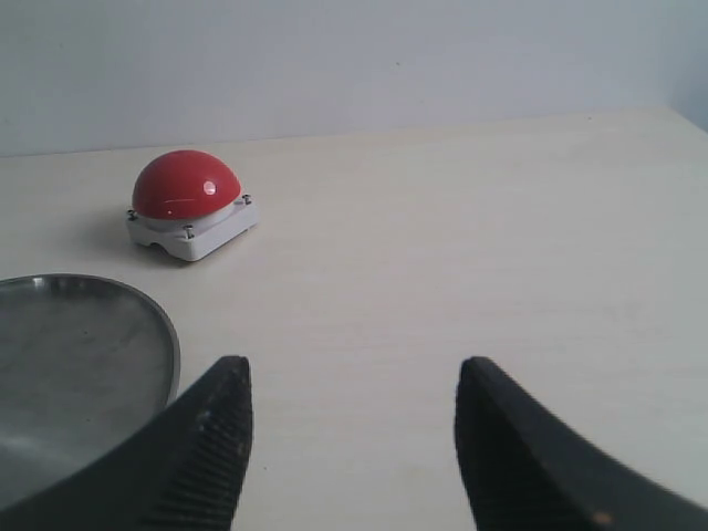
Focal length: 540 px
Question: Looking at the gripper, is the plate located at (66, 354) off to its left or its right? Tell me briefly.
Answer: The plate located at (66, 354) lies to the gripper's left.

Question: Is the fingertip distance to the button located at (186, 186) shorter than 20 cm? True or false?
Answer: false

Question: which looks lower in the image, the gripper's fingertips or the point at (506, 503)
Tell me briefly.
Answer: The point at (506, 503) is lower in the image.

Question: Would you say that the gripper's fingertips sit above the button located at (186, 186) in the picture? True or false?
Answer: False.

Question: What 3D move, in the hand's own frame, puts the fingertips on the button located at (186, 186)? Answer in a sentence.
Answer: It's 12.7 cm left, 3.4 cm down and 31.9 cm forward in the gripper's frame.

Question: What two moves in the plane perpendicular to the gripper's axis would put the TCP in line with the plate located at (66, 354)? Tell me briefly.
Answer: The gripper should go 18.8 cm left and 12.5 cm down.

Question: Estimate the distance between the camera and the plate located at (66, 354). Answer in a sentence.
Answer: The distance between the camera and the plate located at (66, 354) comes out to 36.8 cm.

